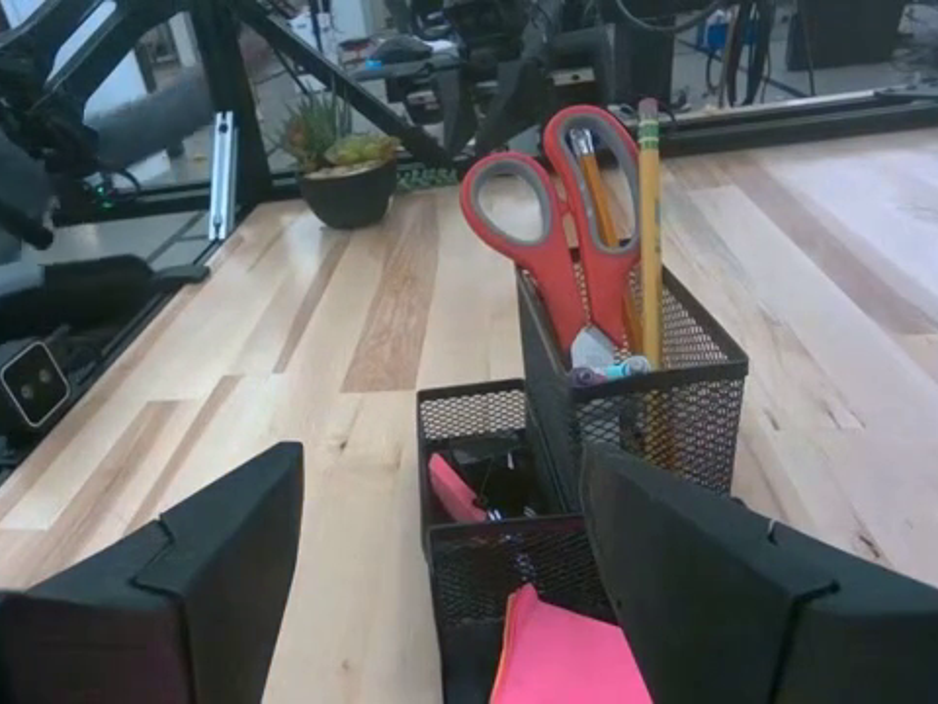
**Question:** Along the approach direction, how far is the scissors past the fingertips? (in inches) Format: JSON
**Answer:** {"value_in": 6.3}

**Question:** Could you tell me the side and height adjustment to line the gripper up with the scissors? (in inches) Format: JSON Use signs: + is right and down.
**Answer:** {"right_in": 2.1, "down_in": -0.2}

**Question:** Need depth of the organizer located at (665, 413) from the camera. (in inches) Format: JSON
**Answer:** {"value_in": 7.6}

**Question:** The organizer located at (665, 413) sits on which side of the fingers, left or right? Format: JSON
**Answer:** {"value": "right"}

